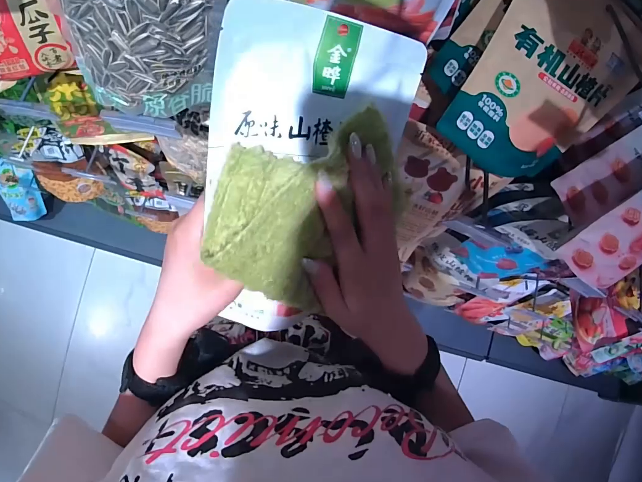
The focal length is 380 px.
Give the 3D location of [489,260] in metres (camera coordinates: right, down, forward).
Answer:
(0.306, 0.028, 0.633)

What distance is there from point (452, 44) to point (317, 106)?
0.233m

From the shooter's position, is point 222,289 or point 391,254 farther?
point 391,254

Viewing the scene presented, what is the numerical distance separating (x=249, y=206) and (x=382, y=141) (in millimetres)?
106

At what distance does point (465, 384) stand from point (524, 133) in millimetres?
1462

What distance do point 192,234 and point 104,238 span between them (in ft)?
3.678

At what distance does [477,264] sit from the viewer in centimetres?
66.4

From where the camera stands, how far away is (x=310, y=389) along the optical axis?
278 millimetres

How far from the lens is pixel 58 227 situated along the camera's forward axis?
3.557 ft

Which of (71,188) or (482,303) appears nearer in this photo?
(71,188)

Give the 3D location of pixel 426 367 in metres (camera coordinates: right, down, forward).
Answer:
(0.104, 0.113, 0.335)

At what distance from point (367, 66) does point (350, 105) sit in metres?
0.030

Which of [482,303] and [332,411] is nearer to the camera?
[332,411]

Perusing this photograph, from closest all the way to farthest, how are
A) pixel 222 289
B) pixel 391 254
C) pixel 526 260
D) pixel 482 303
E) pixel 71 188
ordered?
pixel 222 289 < pixel 391 254 < pixel 526 260 < pixel 71 188 < pixel 482 303

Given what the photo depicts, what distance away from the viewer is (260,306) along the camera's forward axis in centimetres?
27.8

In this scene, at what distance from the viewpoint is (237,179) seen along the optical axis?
0.225 metres

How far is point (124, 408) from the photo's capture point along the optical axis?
11.08 inches

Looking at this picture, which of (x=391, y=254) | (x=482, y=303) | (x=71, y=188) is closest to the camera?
(x=391, y=254)

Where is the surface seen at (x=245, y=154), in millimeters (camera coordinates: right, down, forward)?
(-42, -51, 215)

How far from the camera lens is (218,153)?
217 mm

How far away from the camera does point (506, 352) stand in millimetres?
1388

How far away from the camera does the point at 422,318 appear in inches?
46.71

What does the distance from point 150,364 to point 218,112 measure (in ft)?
0.647
